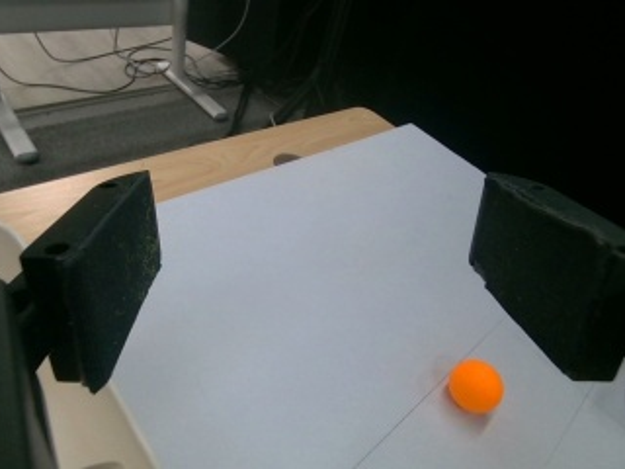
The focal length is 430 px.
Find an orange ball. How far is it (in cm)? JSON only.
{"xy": [477, 387], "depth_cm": 32.2}
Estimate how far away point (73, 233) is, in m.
0.075
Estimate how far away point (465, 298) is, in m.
0.439
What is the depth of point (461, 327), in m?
0.408
